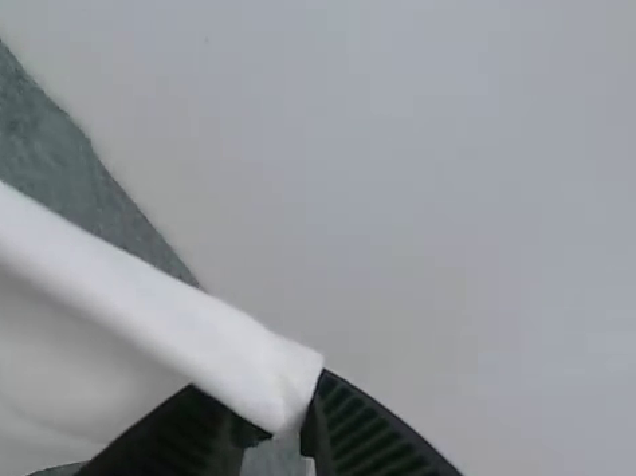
Which of the two, the spot at pixel (479, 335) or the spot at pixel (287, 94), is further from the camera?
=> The spot at pixel (479, 335)
Give me the range from the camera to the spot at pixel (239, 133). Report lengths in cm.
=> 46.2 centimeters
What's the camera depth reading for the spot at pixel (362, 248) in cm?
=> 50.9 centimeters
